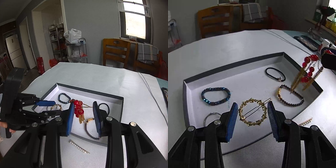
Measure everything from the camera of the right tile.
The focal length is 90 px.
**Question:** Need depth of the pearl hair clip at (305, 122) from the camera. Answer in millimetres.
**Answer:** 168

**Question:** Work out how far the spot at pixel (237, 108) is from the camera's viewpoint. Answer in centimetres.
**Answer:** 11.4

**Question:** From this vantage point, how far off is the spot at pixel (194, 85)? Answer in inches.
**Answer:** 7.5

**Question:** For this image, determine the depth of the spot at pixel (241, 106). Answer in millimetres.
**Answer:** 124

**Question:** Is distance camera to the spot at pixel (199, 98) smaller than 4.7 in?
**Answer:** No

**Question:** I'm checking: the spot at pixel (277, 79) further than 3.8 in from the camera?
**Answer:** Yes

